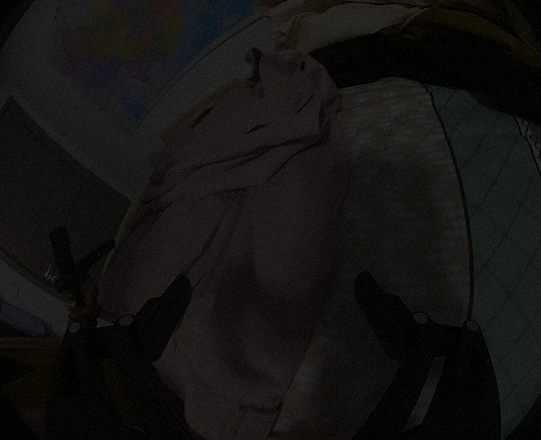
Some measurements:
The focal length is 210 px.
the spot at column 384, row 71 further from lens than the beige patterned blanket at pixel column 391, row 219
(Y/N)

Y

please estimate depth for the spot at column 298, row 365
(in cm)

approx. 11.5 cm

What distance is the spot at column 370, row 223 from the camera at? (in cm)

approx. 13.3 cm

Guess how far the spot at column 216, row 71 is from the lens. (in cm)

approx. 41.3 cm

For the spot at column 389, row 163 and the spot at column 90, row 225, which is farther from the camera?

the spot at column 90, row 225

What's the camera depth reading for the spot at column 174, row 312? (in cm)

approx. 8.9 cm

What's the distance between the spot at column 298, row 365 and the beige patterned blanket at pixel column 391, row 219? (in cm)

approx. 11.5 cm

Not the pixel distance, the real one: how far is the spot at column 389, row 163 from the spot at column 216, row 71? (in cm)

approx. 47.4 cm

